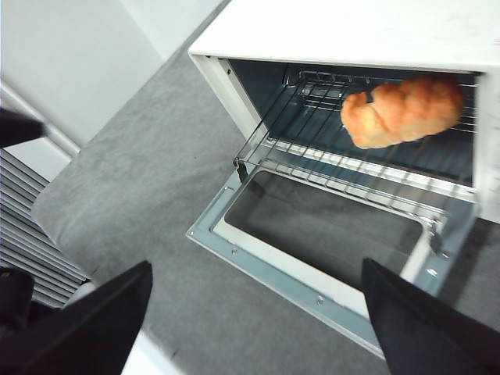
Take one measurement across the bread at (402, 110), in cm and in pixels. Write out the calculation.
Real size ≈ 5.4 cm
Edges: (397, 85), (409, 140)
Size in pixels = √((409 - 397)² + (140 - 85)²) = 56 px
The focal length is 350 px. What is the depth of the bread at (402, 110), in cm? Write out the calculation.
Depth = focal length · real size / size in pixels = 350 · 5.4 / 56 = 33.8 cm
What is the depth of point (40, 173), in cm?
139.0
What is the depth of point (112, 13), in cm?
137.4
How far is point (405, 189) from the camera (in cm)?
37.3
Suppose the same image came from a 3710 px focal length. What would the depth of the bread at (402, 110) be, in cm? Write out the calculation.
Depth = focal length · real size / size in pixels = 3710 · 5.4 / 56 = 357.8 cm
